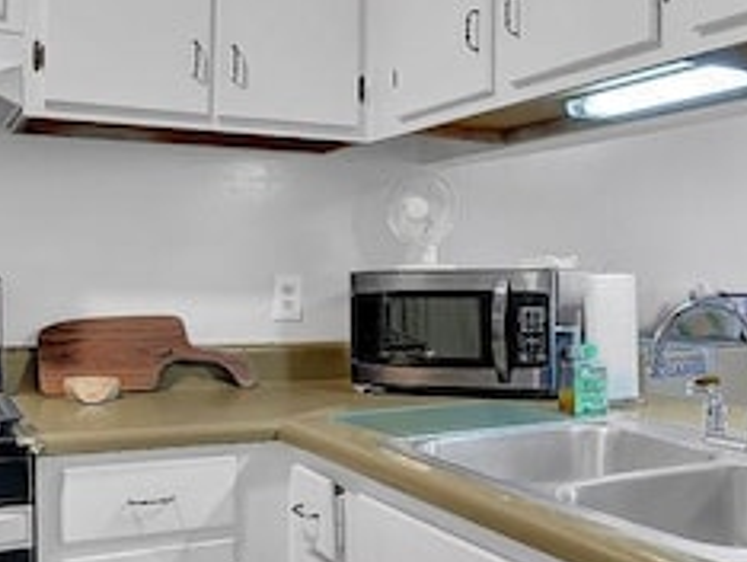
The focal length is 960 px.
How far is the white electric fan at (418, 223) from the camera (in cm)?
261.7
